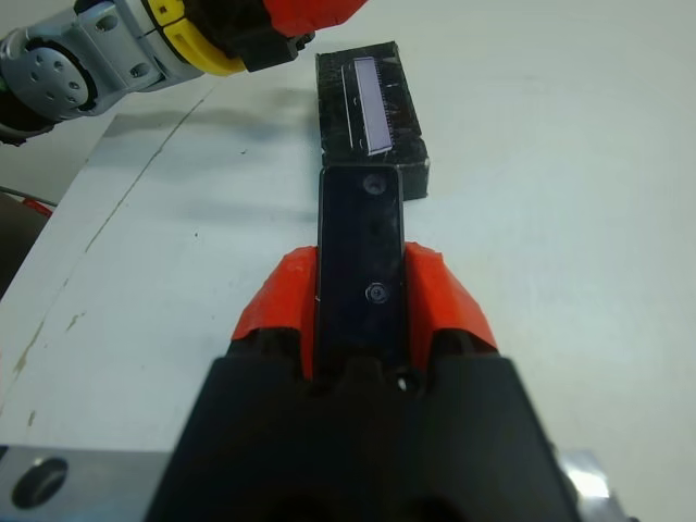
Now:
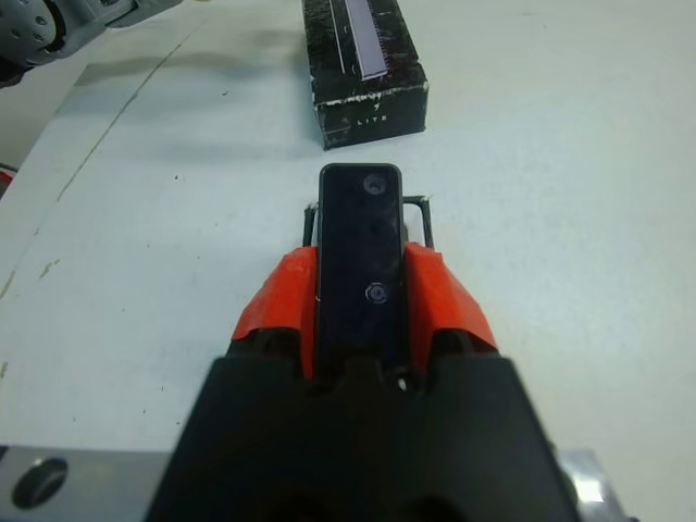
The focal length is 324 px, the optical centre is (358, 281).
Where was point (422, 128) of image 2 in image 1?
[424, 195]
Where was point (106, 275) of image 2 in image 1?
[127, 330]
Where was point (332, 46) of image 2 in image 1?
[342, 118]
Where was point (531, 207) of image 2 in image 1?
[524, 278]
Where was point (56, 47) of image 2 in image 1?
[87, 107]
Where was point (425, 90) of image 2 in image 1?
[427, 167]
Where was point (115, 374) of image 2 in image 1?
[132, 428]
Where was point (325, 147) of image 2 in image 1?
hidden
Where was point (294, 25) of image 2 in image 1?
[310, 85]
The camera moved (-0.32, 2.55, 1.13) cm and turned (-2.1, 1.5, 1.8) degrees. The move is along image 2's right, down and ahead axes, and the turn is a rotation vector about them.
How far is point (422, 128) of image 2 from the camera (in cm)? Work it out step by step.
Same point in image 1: (424, 195)
Lens distortion: small
Corrected for the turn = (424, 195) rotated by (2.1, -1.5, -1.8) degrees = (413, 181)
Disparity in y = 181 - 128 = 53 px
Pixels from centre = 181 - 281 = -100 px
Depth = (focal length · move down - pixels from centre · move ahead) / disparity = (324 · 2.55 - (-100) · 1.13) / 53 = (826.2 - (-113)) / 53 = 939.2 / 53 = 17.7 cm
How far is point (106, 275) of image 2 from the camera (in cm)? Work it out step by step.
Same point in image 1: (127, 330)
Lens distortion: small
Corrected for the turn = (127, 330) rotated by (2.1, -1.5, -1.8) degrees = (117, 326)
Disparity in y = 326 - 275 = 51 px
Pixels from centre = 326 - 281 = 45 px
Depth = (focal length · move down - pixels from centre · move ahead) / disparity = (324 · 2.55 - 45 · 1.13) / 51 = (826.2 - 50.85) / 51 = 775.35 / 51 = 15.2 cm
